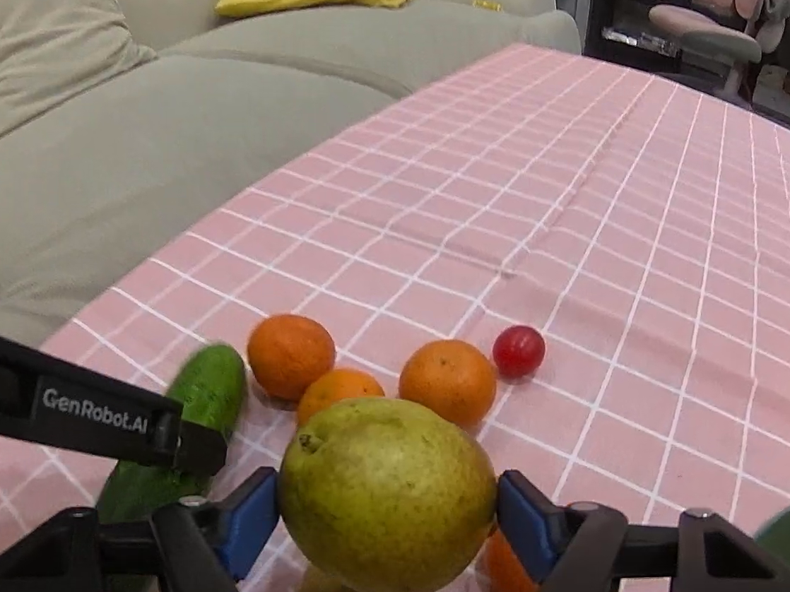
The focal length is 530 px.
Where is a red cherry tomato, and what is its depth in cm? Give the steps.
Position in the image: (517, 350)
Edges: (508, 329), (530, 373)
Size in the image = sqrt((530 - 508)^2 + (373 - 329)^2) = 49 px
Actual size ≈ 2.7 cm
Depth = focal length * actual size / size in the image = 530 * 2.7 / 49 = 29.2 cm
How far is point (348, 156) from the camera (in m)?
0.479
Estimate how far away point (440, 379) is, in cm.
24.3
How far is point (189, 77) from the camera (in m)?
0.679
